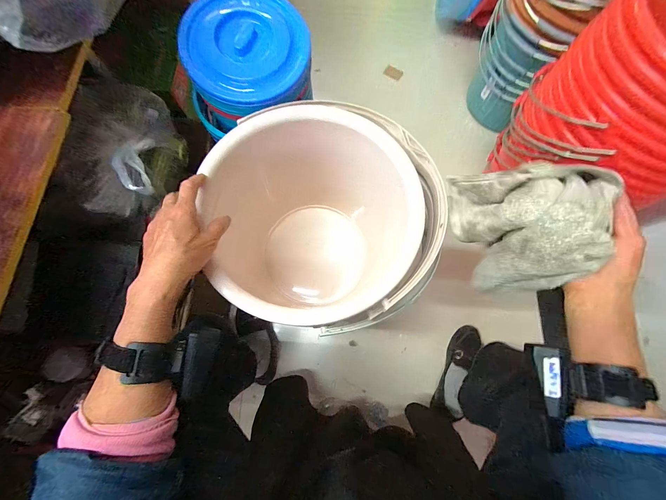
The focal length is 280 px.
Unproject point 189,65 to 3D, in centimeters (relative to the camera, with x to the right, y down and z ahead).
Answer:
(-24.8, -32.0, 48.5)

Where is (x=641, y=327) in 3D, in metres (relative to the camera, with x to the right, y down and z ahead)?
(0.799, 0.201, 0.725)

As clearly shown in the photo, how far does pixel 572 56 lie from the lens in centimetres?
50.1

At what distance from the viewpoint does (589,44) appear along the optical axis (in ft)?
1.529

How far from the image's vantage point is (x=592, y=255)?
291 mm

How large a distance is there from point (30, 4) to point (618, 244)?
700 mm

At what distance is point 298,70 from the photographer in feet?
1.648

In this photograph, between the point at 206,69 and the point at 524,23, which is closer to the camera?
the point at 206,69

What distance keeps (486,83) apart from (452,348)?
81.3cm

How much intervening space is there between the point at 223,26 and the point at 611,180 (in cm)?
62.5

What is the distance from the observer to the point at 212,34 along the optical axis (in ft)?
1.608

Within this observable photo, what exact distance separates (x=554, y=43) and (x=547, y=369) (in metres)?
0.753

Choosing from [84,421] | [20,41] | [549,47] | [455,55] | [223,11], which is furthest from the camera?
[455,55]

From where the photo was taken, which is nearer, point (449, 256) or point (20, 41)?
point (20, 41)

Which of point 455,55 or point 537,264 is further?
point 455,55

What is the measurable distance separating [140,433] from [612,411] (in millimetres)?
429

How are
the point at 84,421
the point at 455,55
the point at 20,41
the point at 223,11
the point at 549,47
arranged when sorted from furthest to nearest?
the point at 455,55, the point at 549,47, the point at 223,11, the point at 20,41, the point at 84,421

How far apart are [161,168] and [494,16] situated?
0.984 metres

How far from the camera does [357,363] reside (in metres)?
0.824

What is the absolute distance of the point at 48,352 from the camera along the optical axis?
16.15 inches

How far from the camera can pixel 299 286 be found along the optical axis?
643mm

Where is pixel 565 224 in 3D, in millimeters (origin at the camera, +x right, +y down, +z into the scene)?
(241, -26, 290)

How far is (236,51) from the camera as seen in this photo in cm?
49.5
